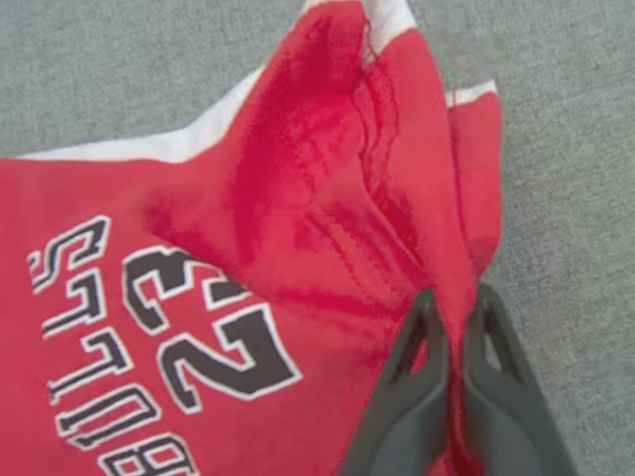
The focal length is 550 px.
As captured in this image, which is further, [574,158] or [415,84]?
[574,158]

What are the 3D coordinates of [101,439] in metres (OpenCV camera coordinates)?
(-0.051, 0.049, 0.144)

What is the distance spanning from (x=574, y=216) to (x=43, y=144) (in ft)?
0.551

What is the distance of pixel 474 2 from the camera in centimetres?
17.2

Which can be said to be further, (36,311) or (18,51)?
(18,51)

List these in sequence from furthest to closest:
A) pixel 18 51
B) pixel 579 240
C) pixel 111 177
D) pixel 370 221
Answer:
pixel 18 51 → pixel 111 177 → pixel 579 240 → pixel 370 221

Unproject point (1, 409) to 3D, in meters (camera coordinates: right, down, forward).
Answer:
(-0.079, 0.044, 0.156)

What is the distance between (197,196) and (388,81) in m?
0.056

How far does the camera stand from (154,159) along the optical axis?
17.0 centimetres

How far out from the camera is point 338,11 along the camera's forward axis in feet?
0.452

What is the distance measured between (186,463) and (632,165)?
0.141m

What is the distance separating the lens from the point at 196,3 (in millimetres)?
199

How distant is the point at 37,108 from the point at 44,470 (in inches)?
4.56

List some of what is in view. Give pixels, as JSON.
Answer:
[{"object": "garment", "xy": [56, 327]}]

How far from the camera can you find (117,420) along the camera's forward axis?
14.2 centimetres

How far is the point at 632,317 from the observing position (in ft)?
0.443

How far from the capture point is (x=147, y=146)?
0.177 metres

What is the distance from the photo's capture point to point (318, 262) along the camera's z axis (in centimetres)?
12.9
